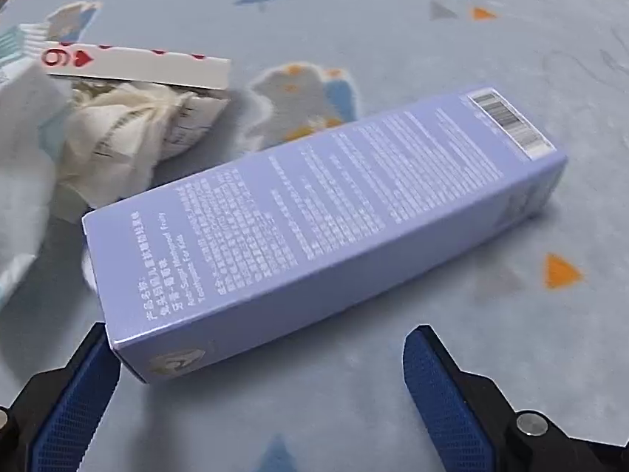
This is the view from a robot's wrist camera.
the long lilac toothpaste box at (211,265) broader than 8 centimeters
A) Yes B) No
=> B
Depth to the long lilac toothpaste box at (211,265), please.
A) 6 centimeters B) 11 centimeters
=> B
